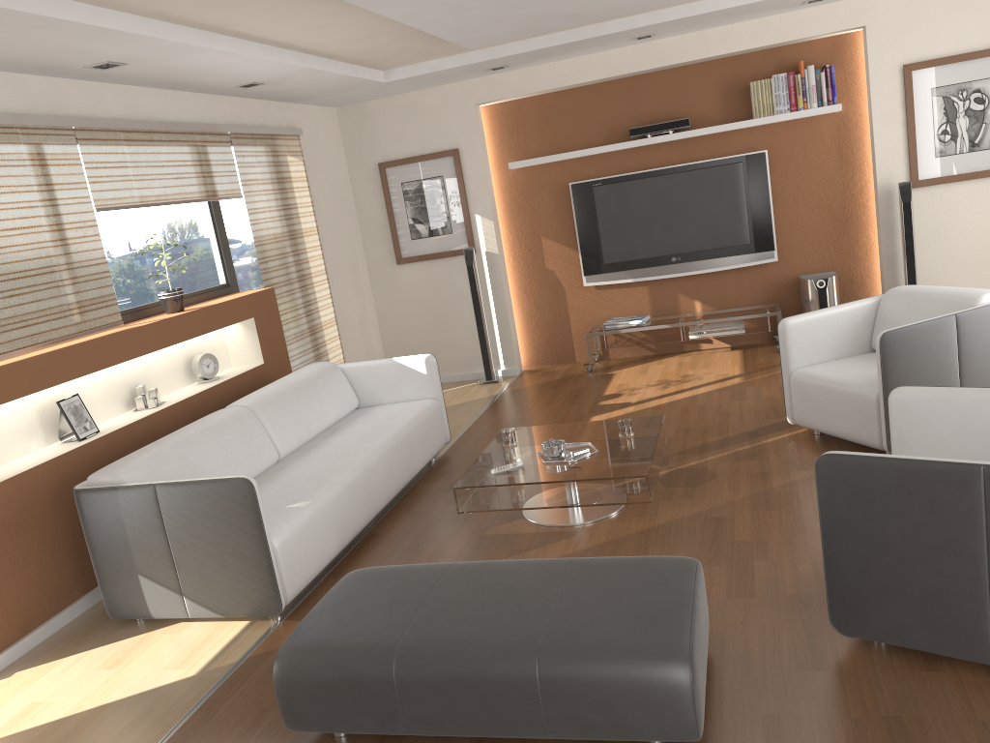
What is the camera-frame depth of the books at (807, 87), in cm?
654.9
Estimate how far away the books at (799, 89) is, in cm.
656.0
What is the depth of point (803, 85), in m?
6.535
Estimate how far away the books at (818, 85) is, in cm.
653.2
